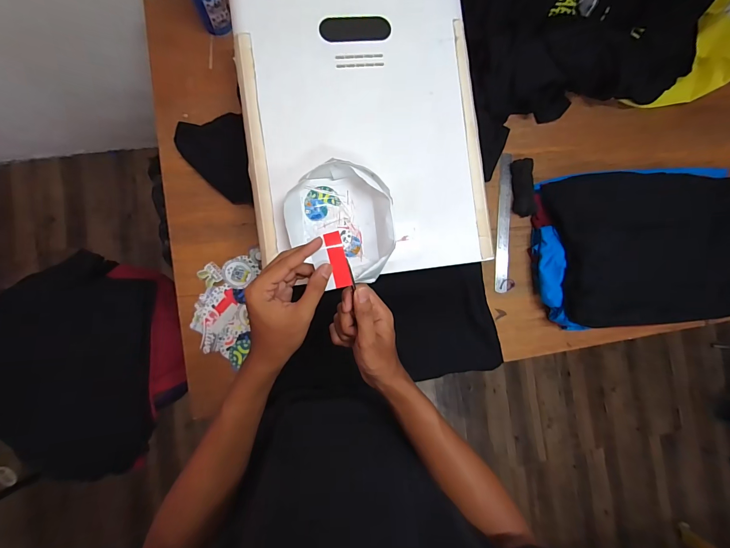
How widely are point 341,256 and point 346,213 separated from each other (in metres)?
0.183

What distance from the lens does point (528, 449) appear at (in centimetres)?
157.2

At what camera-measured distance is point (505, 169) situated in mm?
770

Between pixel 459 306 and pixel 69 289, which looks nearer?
pixel 459 306

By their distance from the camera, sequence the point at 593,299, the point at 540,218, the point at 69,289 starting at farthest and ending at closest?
the point at 69,289 > the point at 540,218 > the point at 593,299

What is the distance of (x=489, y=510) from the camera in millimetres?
382

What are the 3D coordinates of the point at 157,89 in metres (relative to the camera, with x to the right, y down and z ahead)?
(-0.429, -0.382, 0.681)

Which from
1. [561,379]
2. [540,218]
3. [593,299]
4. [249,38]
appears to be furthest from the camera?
[561,379]

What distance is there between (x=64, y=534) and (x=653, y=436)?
8.895 feet

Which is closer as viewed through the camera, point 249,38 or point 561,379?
point 249,38

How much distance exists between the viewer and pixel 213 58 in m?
0.704

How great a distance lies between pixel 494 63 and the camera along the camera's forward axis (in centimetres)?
68.9

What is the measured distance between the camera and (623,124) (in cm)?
81.7

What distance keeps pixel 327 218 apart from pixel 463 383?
4.185 feet

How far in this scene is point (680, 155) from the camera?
85.0 cm

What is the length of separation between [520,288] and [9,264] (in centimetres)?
191.4

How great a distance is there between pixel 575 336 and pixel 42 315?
130.1 centimetres

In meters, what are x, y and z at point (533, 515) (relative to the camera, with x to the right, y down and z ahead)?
(0.801, 1.146, 1.565)

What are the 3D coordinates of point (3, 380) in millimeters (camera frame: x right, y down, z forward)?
(-863, 253, 785)

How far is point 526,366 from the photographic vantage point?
1.575 meters

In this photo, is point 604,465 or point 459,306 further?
point 604,465

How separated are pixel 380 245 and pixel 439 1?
452 mm

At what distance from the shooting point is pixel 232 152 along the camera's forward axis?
2.177 feet
